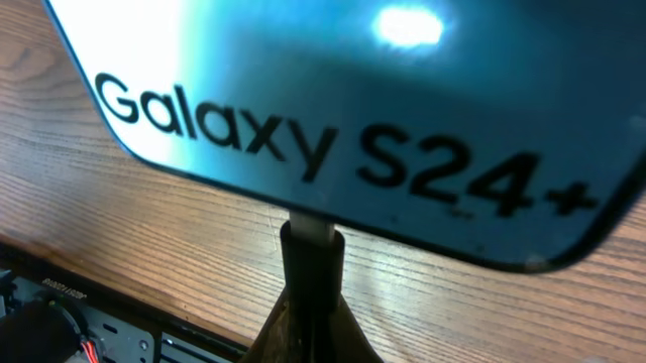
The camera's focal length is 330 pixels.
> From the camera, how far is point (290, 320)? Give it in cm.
7.0
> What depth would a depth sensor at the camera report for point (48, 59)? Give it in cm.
25.8
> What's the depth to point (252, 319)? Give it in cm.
28.1
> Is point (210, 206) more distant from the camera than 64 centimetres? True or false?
false
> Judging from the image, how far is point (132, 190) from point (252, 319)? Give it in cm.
15.0
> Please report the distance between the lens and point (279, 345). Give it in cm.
6.1
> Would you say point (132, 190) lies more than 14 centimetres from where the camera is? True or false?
true
